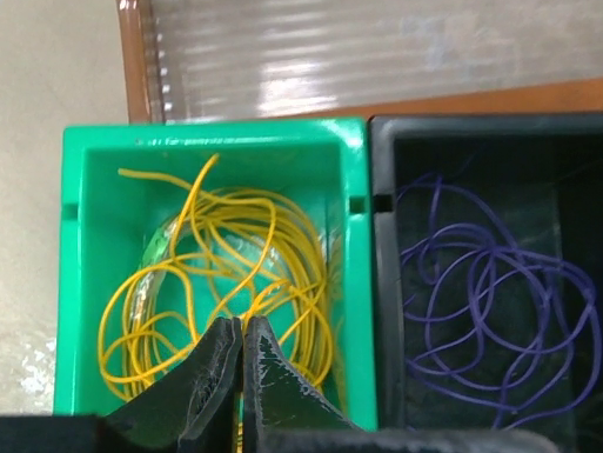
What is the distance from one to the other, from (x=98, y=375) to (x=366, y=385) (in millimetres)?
106

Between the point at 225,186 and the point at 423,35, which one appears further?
the point at 423,35

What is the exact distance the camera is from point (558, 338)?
0.257m

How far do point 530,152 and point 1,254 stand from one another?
26.7 cm

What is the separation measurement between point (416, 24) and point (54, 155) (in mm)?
217

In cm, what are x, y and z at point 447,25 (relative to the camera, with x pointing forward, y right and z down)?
(29.7, 8.3, -11.5)

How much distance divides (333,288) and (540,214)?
0.408 feet

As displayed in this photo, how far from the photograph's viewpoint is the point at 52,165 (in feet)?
0.891

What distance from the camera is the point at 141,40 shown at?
0.243m

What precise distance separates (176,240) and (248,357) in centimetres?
14.5

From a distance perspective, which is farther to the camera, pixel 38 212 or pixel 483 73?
pixel 483 73

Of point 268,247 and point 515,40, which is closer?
point 268,247

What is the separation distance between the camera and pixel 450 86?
29.1 centimetres

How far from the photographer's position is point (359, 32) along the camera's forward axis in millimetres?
293

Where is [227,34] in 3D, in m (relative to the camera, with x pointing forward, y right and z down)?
(0.288, -0.042, -0.108)

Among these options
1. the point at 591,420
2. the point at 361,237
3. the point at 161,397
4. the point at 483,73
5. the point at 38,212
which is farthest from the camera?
the point at 483,73

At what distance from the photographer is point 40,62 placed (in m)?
0.280

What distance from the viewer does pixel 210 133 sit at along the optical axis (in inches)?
7.77

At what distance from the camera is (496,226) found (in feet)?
0.883

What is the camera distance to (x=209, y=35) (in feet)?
0.941

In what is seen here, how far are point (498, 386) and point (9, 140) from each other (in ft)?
0.955

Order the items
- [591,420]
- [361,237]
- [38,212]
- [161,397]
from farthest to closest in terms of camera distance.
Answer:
[38,212] > [591,420] > [361,237] > [161,397]

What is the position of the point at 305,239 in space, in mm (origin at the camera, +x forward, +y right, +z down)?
(259, 1, 7)
